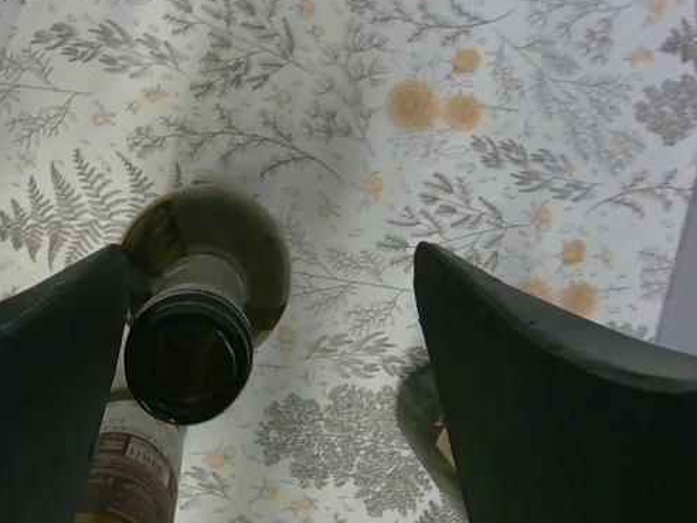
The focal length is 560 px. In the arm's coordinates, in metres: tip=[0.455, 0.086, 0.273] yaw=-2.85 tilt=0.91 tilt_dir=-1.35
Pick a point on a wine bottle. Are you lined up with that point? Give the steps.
Wine bottle: at (189, 367)
Going straight down, the gripper lands at: (256, 245)
Gap right in the image ≈ -0.020 m
Gap up in the image ≈ -0.020 m
Image right, in the arm's axes = (cos(yaw), sin(yaw)) = (cos(-2.85), sin(-2.85)) = (-0.958, -0.287)
Image up, in the arm's axes = (-sin(yaw), cos(yaw)) = (0.287, -0.958)
Move = gap right * image right + gap up * image up = -0.020 * (-0.958, -0.287) + (-0.020) * (0.287, -0.958) = (0.013, 0.025) m
Target = tip + move = (0.455, 0.086) + (0.013, 0.025) = (0.468, 0.111) m
Distance to move = sqrt(0.013^2 + 0.025^2) = 0.028 m
Lined up (within 0.02 m)? 0.028 >= 0.02, so no
